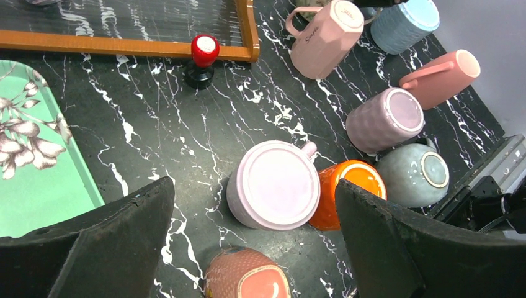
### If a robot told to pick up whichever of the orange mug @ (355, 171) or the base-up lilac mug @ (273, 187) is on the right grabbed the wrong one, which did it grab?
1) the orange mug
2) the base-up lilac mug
2

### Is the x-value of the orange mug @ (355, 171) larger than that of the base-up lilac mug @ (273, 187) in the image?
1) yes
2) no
1

